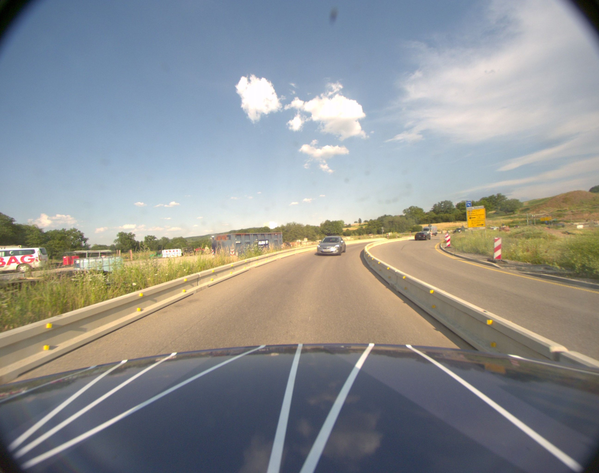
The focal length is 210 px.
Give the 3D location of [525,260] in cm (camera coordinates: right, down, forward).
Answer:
(1064, 100, 995)

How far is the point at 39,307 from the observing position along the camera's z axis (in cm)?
291

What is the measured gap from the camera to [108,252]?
25602 millimetres

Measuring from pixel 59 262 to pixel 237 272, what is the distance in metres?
30.8

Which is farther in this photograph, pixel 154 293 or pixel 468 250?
pixel 468 250

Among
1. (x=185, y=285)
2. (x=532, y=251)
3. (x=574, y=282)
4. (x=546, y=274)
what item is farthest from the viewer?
(x=532, y=251)

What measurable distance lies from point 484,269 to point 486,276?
1912 millimetres

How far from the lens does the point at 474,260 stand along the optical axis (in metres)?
11.8

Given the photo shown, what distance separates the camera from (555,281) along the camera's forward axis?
653 cm

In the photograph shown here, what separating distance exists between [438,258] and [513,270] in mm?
4613

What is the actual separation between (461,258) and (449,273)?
227 inches

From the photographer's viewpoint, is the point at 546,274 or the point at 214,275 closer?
the point at 214,275

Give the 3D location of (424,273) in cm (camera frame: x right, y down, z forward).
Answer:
(515, 144, 872)

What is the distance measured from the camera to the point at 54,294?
3469 millimetres

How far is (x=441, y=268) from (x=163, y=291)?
35.2ft

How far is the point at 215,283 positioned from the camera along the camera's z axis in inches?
270

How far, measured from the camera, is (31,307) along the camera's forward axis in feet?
9.94

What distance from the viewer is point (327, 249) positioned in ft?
53.2

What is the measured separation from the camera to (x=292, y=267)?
36.3ft

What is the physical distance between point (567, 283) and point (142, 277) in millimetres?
11901

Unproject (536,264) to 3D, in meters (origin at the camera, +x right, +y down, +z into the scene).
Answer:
(11.16, 1.20, 9.95)

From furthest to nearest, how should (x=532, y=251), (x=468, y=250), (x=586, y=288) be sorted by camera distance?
(x=468, y=250) > (x=532, y=251) > (x=586, y=288)

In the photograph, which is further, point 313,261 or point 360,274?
point 313,261
